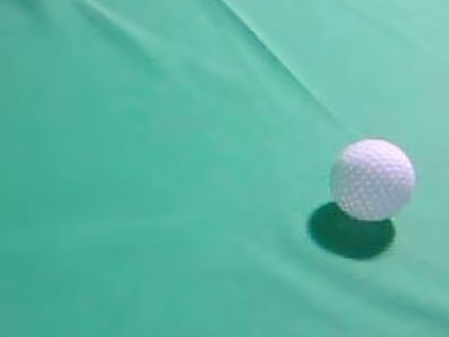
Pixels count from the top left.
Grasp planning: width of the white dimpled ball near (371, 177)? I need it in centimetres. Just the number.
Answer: 3.8
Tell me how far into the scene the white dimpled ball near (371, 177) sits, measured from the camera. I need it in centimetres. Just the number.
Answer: 40.4
